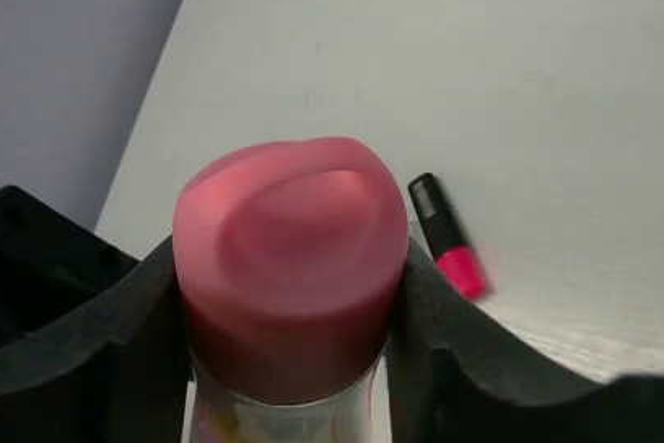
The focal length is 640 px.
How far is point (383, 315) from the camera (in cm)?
11.8
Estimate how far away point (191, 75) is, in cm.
79.2
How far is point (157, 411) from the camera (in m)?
0.105
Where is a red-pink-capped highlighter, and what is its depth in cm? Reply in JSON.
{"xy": [446, 236], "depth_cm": 45.6}
